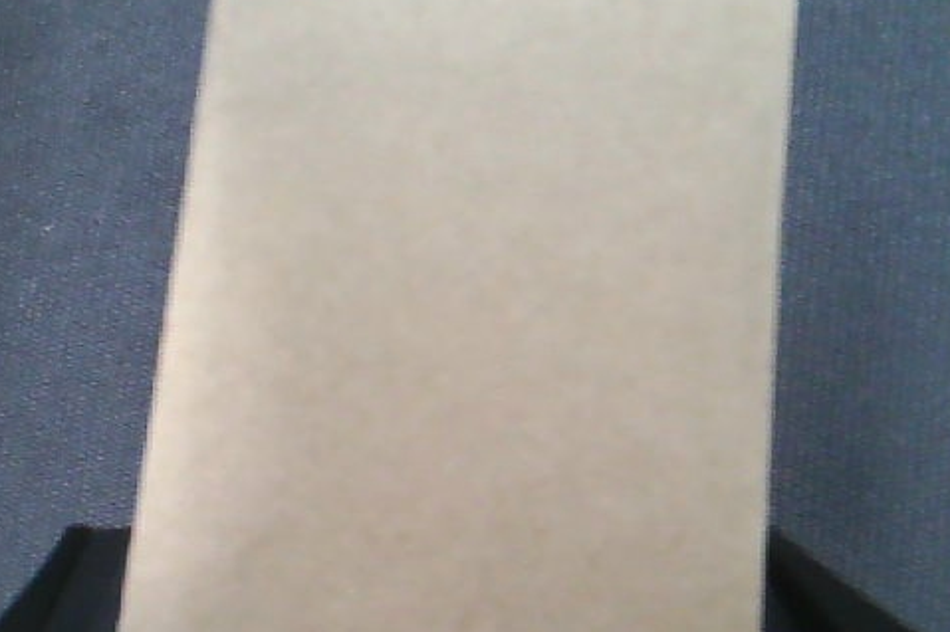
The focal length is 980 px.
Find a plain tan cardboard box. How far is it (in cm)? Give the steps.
Pixel: (447, 561)
Opposite edges: (165, 336), (769, 374)
Apparent size = sqrt((769 - 165)**2 + (374 - 336)**2) = 605 px
Actual size ~ 4.5 cm
Distance = focal length * actual size / apparent size = 980 * 4.5 / 605 = 7.3 cm
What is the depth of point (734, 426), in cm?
7.2
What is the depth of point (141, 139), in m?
0.262
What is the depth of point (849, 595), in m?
0.089
